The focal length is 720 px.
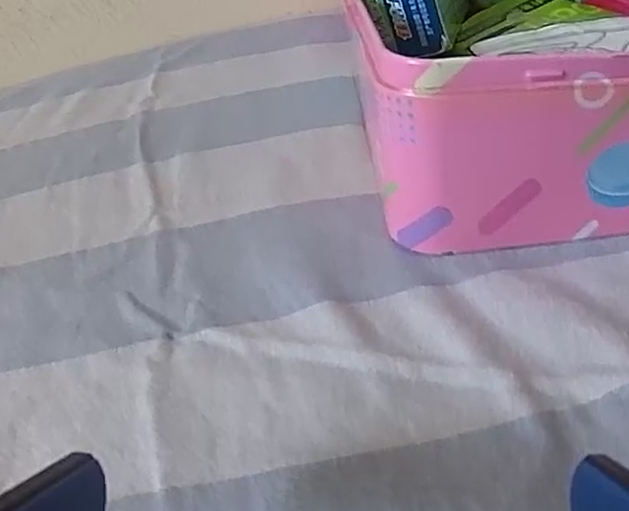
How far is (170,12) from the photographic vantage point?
1.565ft

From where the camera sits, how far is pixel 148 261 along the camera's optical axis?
0.885ft

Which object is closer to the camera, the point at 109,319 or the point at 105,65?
the point at 109,319

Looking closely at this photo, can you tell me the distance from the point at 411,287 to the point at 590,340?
0.06m

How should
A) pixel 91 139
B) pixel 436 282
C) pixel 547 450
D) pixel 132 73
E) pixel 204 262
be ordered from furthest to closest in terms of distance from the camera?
pixel 132 73
pixel 91 139
pixel 204 262
pixel 436 282
pixel 547 450

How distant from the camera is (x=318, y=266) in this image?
25.3 centimetres

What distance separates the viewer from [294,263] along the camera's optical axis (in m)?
0.26

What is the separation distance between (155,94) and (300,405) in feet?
0.84

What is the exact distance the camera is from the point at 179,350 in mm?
229

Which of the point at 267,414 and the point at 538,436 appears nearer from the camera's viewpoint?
the point at 538,436

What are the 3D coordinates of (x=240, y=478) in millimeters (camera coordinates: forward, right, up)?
(187, -20, -60)

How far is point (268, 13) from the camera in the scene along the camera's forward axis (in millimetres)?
491

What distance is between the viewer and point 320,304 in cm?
23.8

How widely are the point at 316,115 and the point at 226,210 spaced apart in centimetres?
8.5

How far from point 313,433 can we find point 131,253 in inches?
4.67

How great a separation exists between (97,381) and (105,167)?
0.14 meters

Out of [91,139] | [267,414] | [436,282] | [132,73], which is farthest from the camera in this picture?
[132,73]

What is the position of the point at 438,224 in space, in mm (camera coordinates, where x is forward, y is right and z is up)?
(240, 42, 11)

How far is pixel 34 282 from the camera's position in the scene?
0.27 meters

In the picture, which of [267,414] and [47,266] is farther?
[47,266]

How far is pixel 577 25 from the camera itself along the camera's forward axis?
28.6 centimetres

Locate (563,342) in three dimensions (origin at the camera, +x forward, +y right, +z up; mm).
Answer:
(208, 76, -26)

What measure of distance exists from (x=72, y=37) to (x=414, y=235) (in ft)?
1.11
